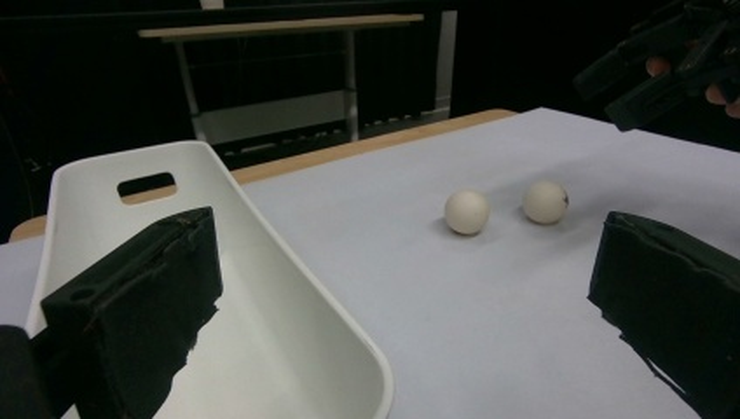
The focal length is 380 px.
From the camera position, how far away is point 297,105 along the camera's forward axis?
192.4 centimetres

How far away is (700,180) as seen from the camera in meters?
0.432

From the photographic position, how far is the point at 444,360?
0.228 m

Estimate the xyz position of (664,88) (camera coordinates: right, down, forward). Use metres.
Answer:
(0.191, -0.079, 0.245)

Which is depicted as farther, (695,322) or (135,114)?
(135,114)

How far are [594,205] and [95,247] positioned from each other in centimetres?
44.5

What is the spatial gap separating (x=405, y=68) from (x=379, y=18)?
3.499 feet

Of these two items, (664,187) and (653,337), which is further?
(664,187)

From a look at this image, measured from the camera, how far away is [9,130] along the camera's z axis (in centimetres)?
151.8

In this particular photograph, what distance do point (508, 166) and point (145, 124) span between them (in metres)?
1.839

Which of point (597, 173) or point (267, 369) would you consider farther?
point (597, 173)

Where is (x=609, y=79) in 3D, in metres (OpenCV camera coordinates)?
(0.213, -0.116, 0.334)

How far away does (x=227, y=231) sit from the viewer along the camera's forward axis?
0.291m

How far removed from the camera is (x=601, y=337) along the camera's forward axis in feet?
0.783

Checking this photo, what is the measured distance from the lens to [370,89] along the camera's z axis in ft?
8.125

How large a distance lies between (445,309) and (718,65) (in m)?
0.224

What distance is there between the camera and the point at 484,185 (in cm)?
43.4
